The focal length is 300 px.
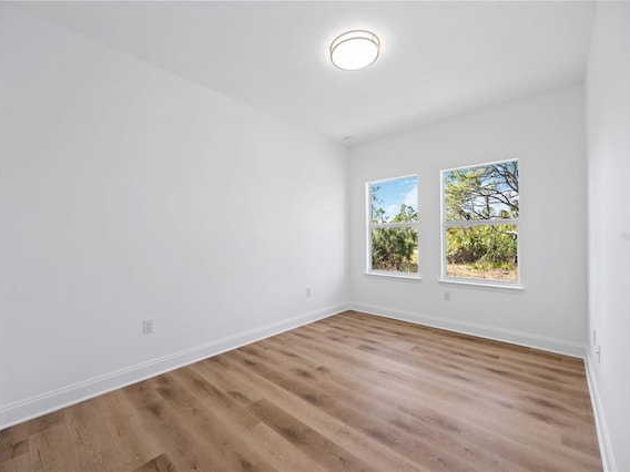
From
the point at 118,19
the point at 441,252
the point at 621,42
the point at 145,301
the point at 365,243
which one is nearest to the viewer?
the point at 621,42

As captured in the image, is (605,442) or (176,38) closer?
(605,442)

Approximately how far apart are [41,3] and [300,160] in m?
2.71

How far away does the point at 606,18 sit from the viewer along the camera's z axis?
168cm

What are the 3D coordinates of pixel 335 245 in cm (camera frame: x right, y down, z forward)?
(31, 14, 463)

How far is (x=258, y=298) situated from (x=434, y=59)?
2.89 meters

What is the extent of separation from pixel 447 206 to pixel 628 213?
271 cm

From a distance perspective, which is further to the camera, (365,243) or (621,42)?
(365,243)

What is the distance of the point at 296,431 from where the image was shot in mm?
1815

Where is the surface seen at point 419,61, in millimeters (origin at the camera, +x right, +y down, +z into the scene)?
(877, -1469, 2561)

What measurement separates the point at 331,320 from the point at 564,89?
11.9 feet

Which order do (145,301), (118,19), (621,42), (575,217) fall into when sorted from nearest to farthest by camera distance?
1. (621,42)
2. (118,19)
3. (145,301)
4. (575,217)

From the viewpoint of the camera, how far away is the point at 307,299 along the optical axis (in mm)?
4108

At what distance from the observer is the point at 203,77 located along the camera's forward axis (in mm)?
2774

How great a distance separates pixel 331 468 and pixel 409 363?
1.48 m

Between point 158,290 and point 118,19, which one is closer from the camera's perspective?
point 118,19

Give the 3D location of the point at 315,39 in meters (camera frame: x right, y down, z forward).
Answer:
(0.00, -1.48, 2.26)

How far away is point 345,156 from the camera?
4837 millimetres

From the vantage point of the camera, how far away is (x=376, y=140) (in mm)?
4530

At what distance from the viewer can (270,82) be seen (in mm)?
2894

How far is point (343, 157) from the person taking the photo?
4.79 meters

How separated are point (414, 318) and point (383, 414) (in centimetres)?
227

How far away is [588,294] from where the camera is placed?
284cm
